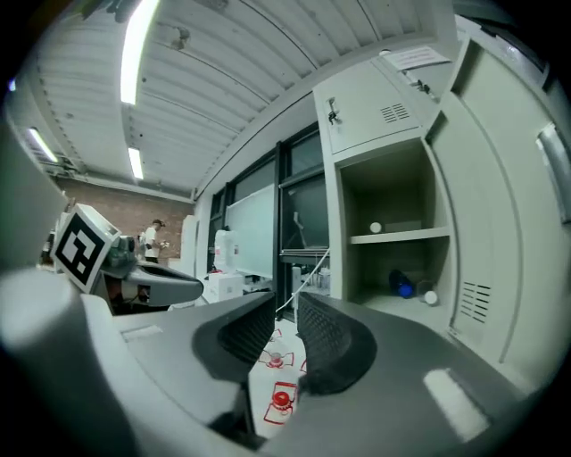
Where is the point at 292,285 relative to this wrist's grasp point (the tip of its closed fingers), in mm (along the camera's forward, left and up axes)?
(1373, -49, -622)

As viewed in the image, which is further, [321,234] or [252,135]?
[252,135]

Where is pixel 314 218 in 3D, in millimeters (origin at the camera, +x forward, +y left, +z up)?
(1363, -266, 86)

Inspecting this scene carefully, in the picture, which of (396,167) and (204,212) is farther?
(204,212)

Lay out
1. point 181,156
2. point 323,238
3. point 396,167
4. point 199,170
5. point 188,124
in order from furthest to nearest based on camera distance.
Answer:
point 199,170, point 181,156, point 188,124, point 323,238, point 396,167

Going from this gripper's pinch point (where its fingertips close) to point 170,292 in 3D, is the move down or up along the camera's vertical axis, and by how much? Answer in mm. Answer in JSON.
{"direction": "down", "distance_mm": 26}

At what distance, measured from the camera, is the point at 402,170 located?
0.36 m

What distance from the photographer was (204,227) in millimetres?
3160

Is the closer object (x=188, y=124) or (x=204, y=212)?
(x=188, y=124)

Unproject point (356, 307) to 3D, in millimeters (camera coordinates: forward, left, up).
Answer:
(82, -49, -58)

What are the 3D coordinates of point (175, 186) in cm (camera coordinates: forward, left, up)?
(328.1, 341.2, 119.5)

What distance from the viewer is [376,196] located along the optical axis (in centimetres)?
60.7

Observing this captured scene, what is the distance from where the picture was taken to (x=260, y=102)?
1310 mm

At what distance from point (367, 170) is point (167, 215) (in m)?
4.74

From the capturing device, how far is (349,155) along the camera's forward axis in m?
0.33

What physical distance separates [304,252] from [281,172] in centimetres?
100.8

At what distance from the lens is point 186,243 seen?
9.383ft

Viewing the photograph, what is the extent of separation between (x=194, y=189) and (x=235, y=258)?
137.42 inches

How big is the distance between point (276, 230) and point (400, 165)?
1236 millimetres

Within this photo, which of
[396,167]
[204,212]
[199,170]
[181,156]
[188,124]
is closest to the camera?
[396,167]

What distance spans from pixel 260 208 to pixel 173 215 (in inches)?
131.63

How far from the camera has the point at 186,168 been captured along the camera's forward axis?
250.3 centimetres

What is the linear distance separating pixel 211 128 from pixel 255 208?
144.6 centimetres

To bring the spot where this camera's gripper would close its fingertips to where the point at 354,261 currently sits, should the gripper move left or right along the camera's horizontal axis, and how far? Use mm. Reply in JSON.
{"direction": "right", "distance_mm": 219}

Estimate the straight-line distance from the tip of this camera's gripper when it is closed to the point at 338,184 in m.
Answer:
0.33

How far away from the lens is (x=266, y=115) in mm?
1425

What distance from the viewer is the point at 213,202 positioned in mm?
3384
